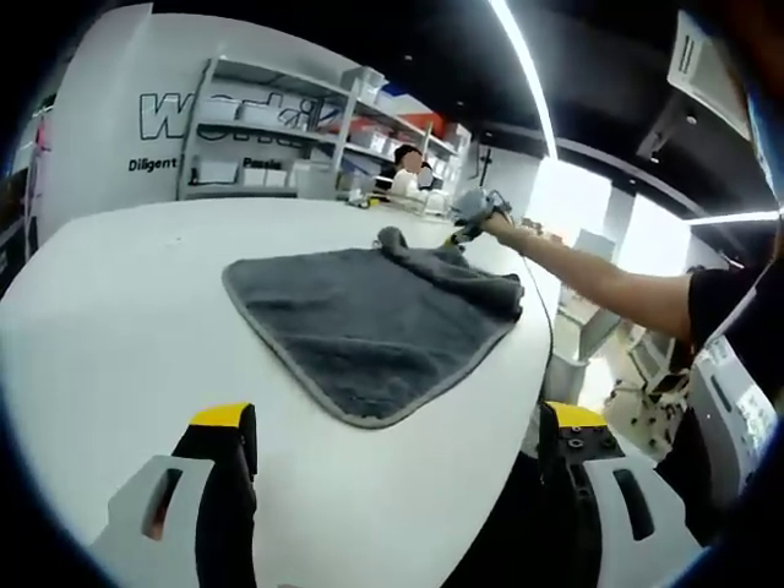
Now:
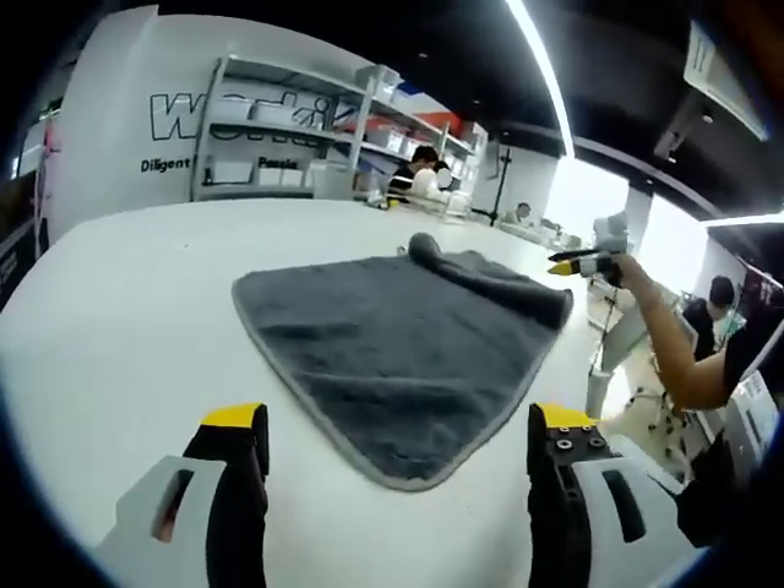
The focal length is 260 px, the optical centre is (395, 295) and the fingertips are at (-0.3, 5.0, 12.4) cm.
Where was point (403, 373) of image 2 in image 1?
[366, 336]
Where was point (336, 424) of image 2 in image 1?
[306, 371]
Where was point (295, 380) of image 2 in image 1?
[276, 340]
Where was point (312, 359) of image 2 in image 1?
[290, 325]
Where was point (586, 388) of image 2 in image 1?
[545, 368]
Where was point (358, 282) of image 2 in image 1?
[334, 269]
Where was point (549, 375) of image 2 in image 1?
[505, 350]
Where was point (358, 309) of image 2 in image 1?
[333, 290]
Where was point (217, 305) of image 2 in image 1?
[208, 289]
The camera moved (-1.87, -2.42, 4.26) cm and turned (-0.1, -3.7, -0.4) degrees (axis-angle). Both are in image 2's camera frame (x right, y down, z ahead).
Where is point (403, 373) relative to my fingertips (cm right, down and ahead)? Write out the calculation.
Match in image 1: (366, 336)
Lens distortion: small
Corrected for the turn = (366, 336) rotated by (0.1, 3.7, 0.4) degrees = (383, 335)
Shift in y = 335 - 373 = -38 px
Pixels from centre = 335 - 295 = 40 px
Depth = (focal length · move down - pixels from centre · move ahead) / shift = (260 · (-2.42) - 40 · 4.26) / (-38) = (-629.2 - 170.4) / (-38) = -799.6 / (-38) = 21.0 cm
Right of the camera = (x - centre x) · depth / focal length = (403 - 395) · 21.0 / 260 = 0.6 cm
Down from the camera = (y - centre y) · depth / focal length = (373 - 295) · 21.0 / 260 = 6.3 cm
Offset = (right, down, depth) - fingertips = (0.6, 6.3, 21.0) - (-0.3, 5.0, 12.4) = (0.9, 1.3, 8.6) cm
Between the fingers? no
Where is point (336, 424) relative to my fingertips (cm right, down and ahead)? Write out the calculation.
Match in image 1: (306, 371)
Lens distortion: too large to triangulate
Depth ≈ 15.0 cm
Right of the camera ≈ -3.8 cm
Down from the camera ≈ 8.3 cm
Offset = (right, down, depth) - fingertips = (-3.8, 8.3, 15.0) - (-0.3, 5.0, 12.4) = (-3.5, 3.3, 2.6) cm
Between the fingers? no
